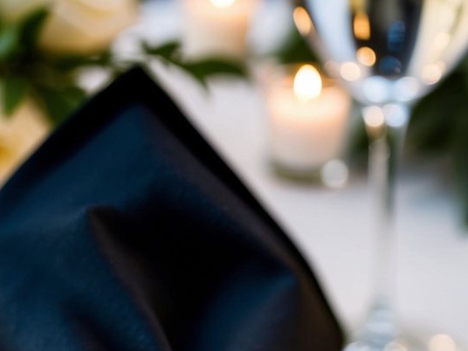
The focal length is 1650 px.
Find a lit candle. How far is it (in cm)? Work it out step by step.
Pixel: (306, 123)
Edges: (289, 67), (324, 182)
Apparent size = √((324 - 289)² + (182 - 67)²) = 120 px
Real size ≈ 5.7 cm
Distance from the camera = focal length · real size / apparent size = 1650 · 5.7 / 120 = 78.4 cm
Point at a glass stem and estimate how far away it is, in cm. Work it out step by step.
Pixel: (383, 214)
Edges: (380, 347), (388, 103)
Apparent size = √((388 - 380)² + (347 - 103)²) = 244 px
Real size ≈ 9.0 cm
Distance from the camera = focal length · real size / apparent size = 1650 · 9.0 / 244 = 60.9 cm
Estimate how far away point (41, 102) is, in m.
0.683
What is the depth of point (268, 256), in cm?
50.3
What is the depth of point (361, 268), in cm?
69.3
